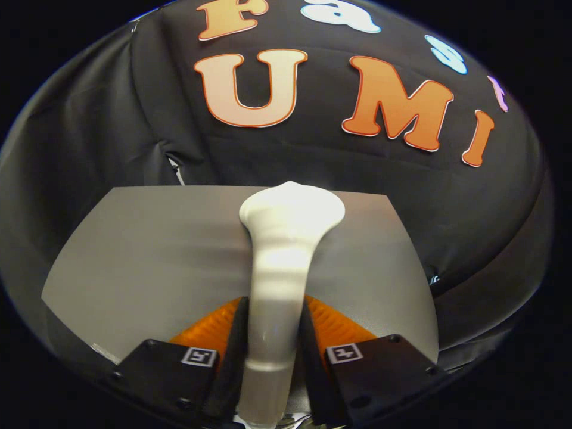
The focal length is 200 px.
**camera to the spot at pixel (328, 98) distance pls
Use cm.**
47.2 cm.

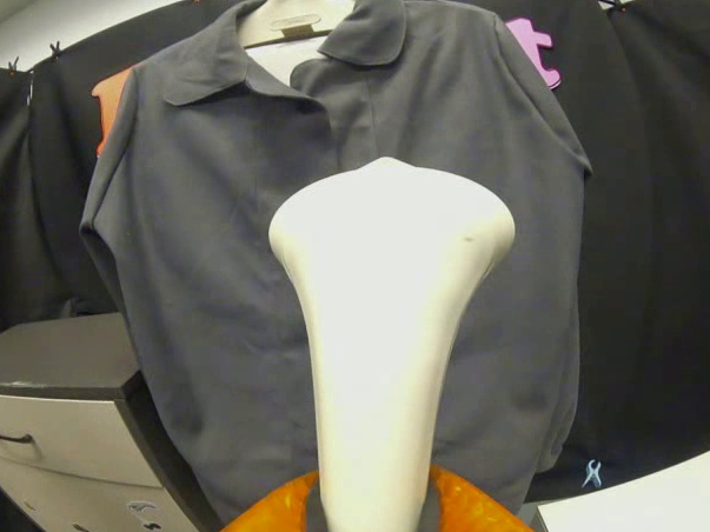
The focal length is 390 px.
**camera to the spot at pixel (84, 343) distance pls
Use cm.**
47.0 cm.

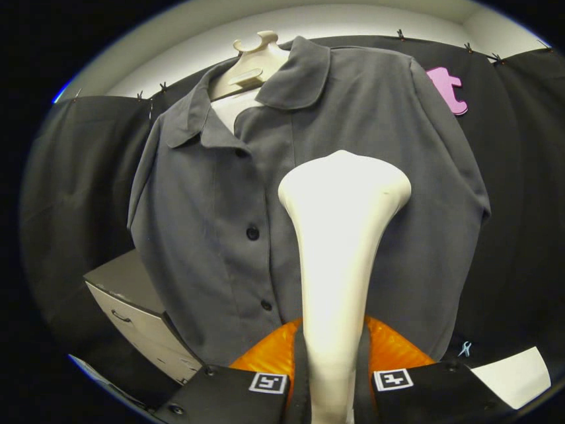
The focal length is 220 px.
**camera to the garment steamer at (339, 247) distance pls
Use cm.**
11.1 cm.

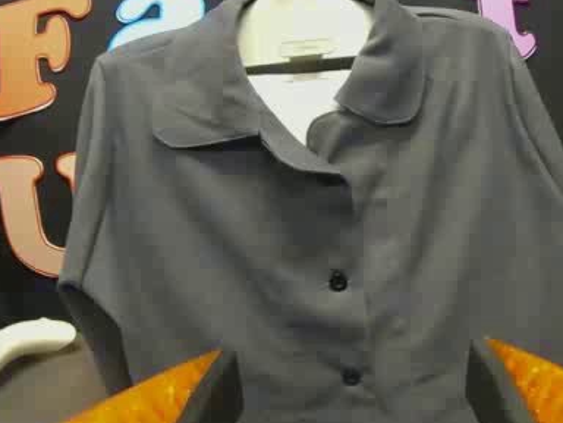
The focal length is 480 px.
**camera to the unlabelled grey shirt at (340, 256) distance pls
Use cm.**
38.0 cm.

